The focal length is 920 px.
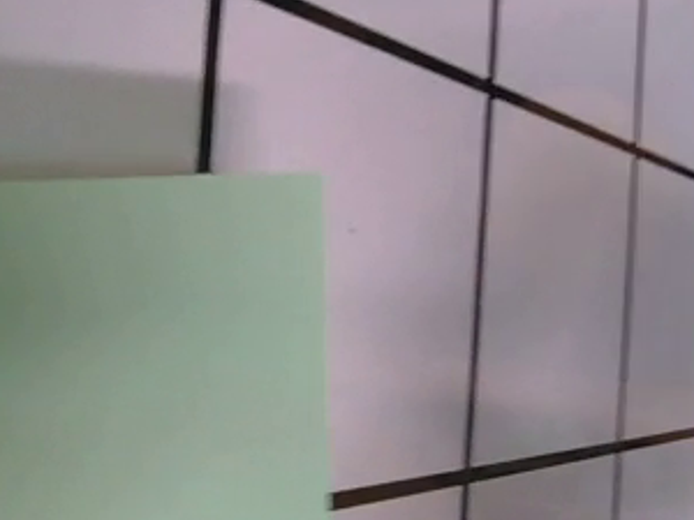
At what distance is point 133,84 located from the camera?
0.488ft

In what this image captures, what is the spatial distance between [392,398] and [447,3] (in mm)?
96

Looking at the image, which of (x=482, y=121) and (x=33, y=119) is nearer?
(x=33, y=119)

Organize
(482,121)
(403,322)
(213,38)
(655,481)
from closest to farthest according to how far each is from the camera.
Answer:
(213,38)
(403,322)
(482,121)
(655,481)

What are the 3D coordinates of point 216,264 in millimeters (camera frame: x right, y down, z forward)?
(-24, 1, 162)

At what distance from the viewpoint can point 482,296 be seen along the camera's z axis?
24.3 centimetres

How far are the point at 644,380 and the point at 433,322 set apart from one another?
142 millimetres

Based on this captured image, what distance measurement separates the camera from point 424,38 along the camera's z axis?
0.218 meters

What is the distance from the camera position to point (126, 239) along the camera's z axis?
0.147 m

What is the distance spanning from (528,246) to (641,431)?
0.110 m

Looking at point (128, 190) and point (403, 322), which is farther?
point (403, 322)

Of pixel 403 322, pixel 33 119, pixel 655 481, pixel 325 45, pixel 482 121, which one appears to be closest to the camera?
pixel 33 119

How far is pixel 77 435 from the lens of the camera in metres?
0.140

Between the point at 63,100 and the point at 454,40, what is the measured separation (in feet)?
0.386

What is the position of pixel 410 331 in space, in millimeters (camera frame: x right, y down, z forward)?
(14, 17, 217)

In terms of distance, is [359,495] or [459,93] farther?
[459,93]

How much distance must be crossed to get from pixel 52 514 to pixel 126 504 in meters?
0.014

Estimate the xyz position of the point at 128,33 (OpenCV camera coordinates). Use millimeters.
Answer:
(-36, -37, 148)

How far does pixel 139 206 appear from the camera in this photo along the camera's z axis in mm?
149

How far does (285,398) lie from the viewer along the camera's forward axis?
179 millimetres

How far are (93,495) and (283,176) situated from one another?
7.0cm

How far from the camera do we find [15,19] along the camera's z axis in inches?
5.15

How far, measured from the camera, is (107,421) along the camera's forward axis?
14.5 centimetres
